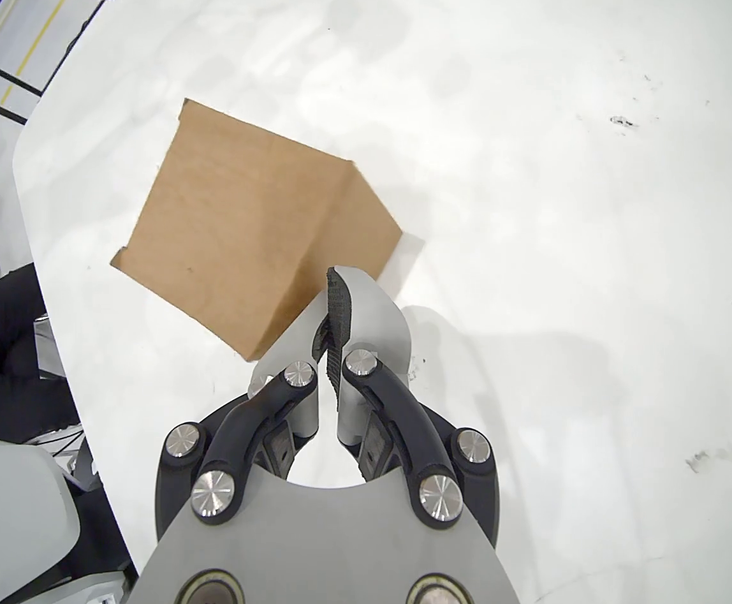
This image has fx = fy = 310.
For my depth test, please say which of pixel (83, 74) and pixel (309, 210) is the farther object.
Farther: pixel (83, 74)

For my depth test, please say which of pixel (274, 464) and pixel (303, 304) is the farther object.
Farther: pixel (303, 304)

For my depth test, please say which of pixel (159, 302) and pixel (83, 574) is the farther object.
Farther: pixel (83, 574)

